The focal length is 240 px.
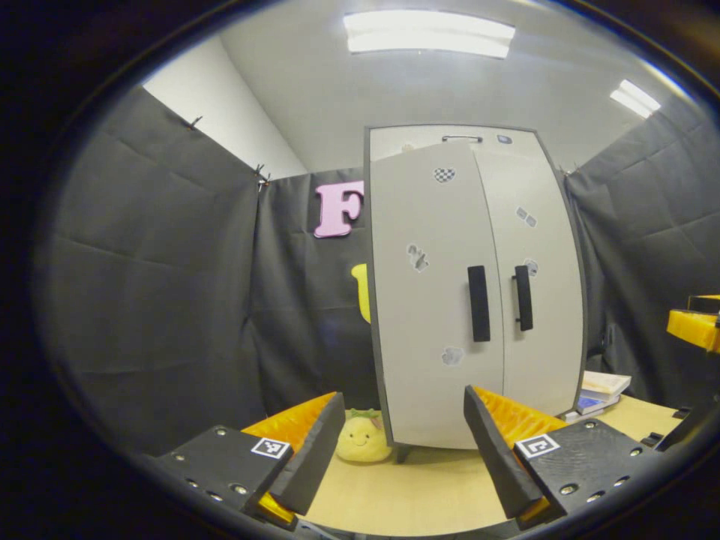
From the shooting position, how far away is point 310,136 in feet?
8.363

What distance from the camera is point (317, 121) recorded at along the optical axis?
7.564 feet

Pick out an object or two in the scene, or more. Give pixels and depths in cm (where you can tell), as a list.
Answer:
- shoe cabinet (477, 292)
- wooden floor (421, 487)
- soft yellow plush toy (362, 439): 59.9 cm

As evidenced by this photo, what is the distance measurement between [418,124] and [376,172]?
0.844 feet

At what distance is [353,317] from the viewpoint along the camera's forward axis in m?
1.181

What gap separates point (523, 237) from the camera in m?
0.448

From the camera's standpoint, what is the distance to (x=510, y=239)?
45.4 cm

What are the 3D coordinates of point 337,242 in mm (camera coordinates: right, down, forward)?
(-125, -165, 1275)

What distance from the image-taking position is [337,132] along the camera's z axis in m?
2.486

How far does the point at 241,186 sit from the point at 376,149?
0.905 m

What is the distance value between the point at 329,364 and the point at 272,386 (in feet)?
1.170

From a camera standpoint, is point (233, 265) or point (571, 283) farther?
point (233, 265)

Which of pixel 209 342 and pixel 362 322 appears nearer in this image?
pixel 209 342

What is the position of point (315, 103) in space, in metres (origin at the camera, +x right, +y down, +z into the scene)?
(-0.607, -2.052, 1.999)

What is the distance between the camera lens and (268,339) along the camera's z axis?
113.6 cm

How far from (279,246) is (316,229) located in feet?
0.774

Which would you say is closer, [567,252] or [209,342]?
[567,252]

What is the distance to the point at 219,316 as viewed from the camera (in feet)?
3.068
